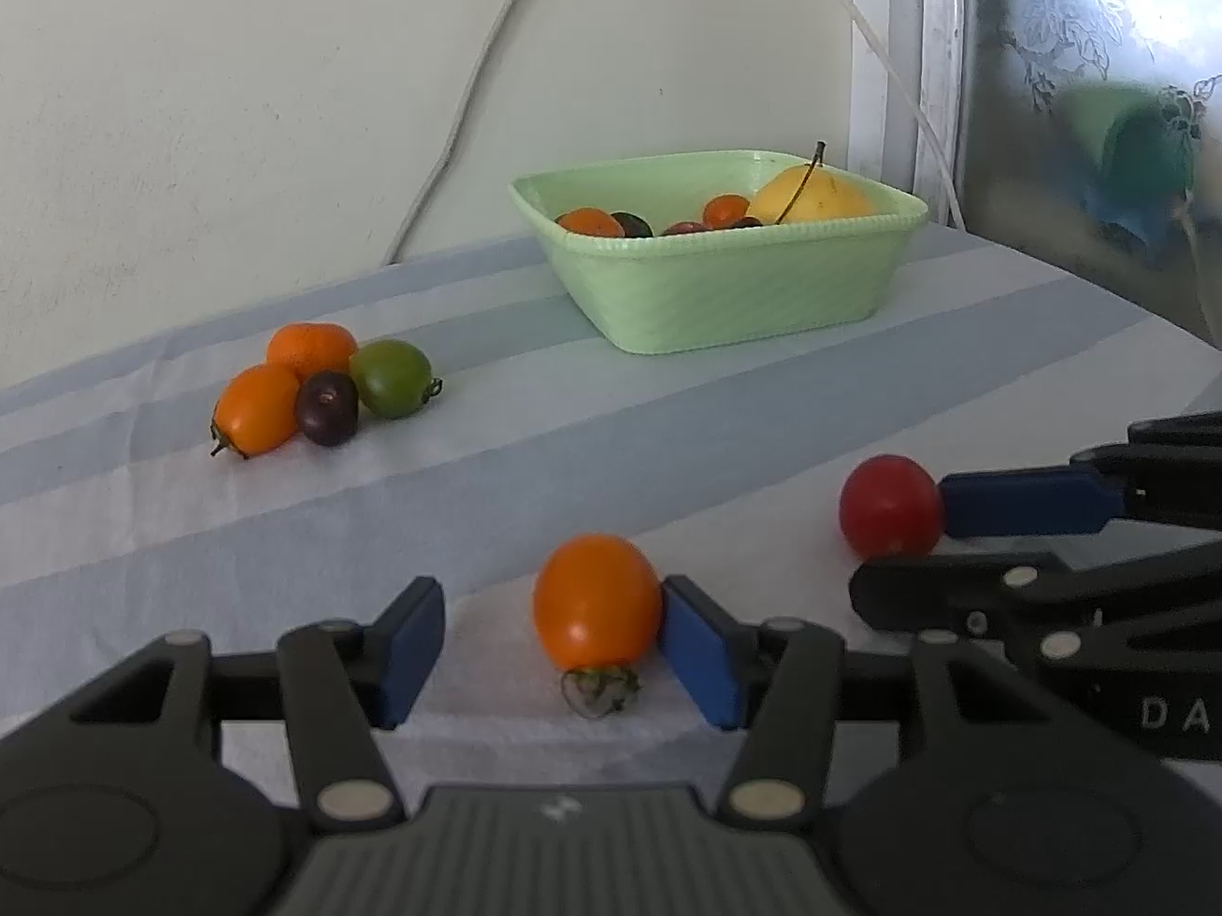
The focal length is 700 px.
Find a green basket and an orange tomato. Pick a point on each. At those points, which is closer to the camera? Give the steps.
Green basket: at (711, 287), depth ≈ 25.5 cm
Orange tomato: at (597, 604), depth ≈ 13.6 cm
Comparison: 13.6 < 25.5
Answer: orange tomato
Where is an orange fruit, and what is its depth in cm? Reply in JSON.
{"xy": [307, 347], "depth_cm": 25.3}
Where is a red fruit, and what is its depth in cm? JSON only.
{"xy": [888, 498], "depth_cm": 16.0}
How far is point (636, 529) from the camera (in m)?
0.194
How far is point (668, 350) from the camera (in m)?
0.277
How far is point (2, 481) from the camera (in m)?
0.240
